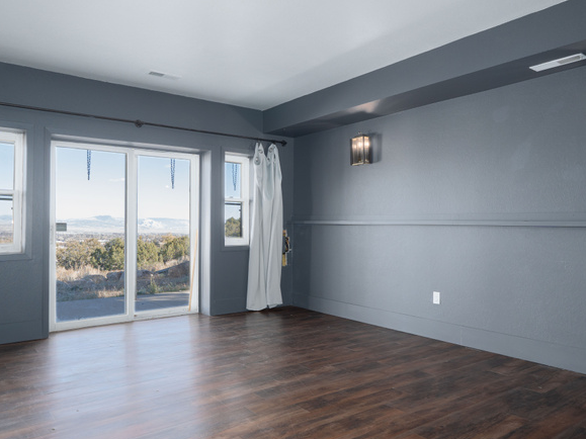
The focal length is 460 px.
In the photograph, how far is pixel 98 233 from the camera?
502 cm

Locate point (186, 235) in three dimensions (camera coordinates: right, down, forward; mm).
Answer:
(-1382, 206, 5810)

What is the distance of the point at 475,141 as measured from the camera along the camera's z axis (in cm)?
455

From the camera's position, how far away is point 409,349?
14.4 ft

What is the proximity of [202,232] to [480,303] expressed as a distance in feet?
10.8

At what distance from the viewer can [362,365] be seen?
12.6 ft

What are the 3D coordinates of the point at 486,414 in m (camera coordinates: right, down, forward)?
(1.18, 1.21, 2.90)

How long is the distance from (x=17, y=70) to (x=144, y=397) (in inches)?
136

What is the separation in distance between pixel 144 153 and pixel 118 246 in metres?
1.16

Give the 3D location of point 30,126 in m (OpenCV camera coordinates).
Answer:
(-2.63, -0.93, 4.41)

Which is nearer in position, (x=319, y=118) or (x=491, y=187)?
(x=491, y=187)

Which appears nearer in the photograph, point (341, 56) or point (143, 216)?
point (341, 56)

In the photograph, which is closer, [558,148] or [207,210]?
[558,148]

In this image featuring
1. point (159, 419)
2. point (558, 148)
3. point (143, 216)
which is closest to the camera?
point (159, 419)

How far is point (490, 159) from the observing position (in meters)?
4.44

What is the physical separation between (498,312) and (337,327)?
1694 millimetres

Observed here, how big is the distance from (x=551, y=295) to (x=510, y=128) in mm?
1492

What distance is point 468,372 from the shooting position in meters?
3.73

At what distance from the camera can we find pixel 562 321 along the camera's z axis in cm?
393

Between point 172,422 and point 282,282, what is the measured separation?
12.9 feet

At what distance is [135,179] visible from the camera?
5.28m

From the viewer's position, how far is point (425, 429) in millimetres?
2654

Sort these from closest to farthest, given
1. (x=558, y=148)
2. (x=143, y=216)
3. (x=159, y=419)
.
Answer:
(x=159, y=419) → (x=558, y=148) → (x=143, y=216)
